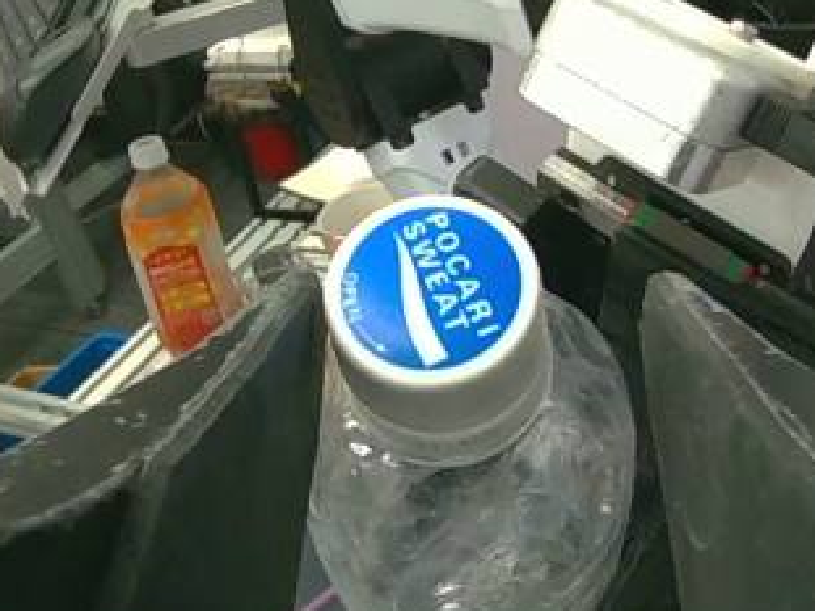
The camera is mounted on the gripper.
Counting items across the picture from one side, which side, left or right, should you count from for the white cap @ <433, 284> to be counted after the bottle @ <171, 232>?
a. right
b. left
b

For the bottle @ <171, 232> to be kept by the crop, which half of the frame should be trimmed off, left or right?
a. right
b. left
a

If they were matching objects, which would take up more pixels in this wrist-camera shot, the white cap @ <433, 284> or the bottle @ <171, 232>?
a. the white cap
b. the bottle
a

